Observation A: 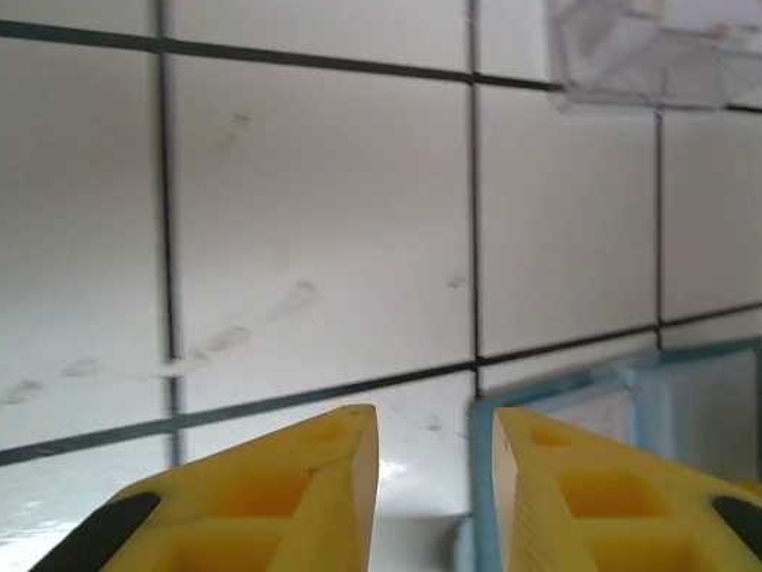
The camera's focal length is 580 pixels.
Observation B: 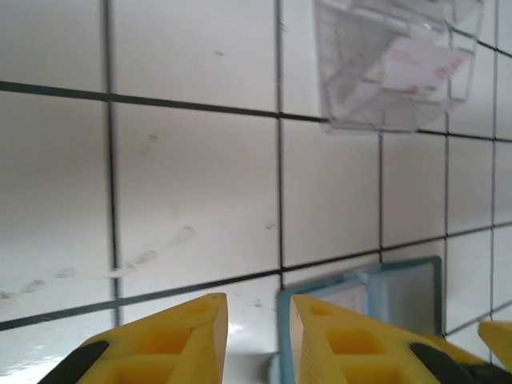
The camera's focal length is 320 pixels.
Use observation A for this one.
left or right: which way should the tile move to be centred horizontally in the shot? right
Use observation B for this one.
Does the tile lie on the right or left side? left
